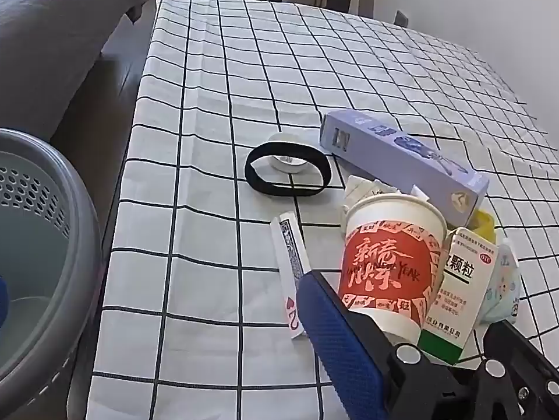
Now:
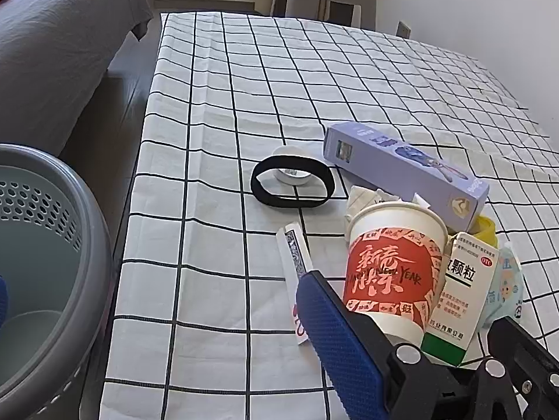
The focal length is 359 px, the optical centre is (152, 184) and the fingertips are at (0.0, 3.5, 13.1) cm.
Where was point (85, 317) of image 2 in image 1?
[73, 306]
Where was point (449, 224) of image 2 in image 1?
[449, 218]
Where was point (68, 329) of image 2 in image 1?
[56, 319]
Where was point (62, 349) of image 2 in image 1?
[51, 339]
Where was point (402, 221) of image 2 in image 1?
[401, 215]
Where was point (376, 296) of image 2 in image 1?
[373, 291]
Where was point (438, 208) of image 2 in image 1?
[437, 201]
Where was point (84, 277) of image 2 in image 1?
[72, 265]
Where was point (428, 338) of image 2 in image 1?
[425, 335]
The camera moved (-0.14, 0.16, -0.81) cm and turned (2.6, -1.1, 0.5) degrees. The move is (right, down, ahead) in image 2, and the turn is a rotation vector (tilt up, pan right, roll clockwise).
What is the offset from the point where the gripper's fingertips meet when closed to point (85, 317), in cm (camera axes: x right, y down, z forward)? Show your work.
Same point in image 1: (73, 306)
Lens distortion: too large to triangulate
Depth by eye: about 18.9 cm
Right of the camera: about -3.7 cm
Down from the camera: about 7.4 cm
Offset = (right, down, depth) - fingertips = (-3.7, 7.4, 18.9) - (0.0, 3.5, 13.1) = (-3.7, 3.9, 5.8) cm
If I closed now, would that point be between the fingertips? no
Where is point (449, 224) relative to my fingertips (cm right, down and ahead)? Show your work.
Same point in image 1: (449, 218)
Lens distortion: too large to triangulate
Depth by eye: about 19.0 cm
Right of the camera: about 21.3 cm
Down from the camera: about 2.8 cm
Offset = (right, down, depth) - fingertips = (21.3, 2.8, 19.0) - (0.0, 3.5, 13.1) = (21.3, -0.7, 5.9) cm
If I closed now, would that point be between the fingertips? no
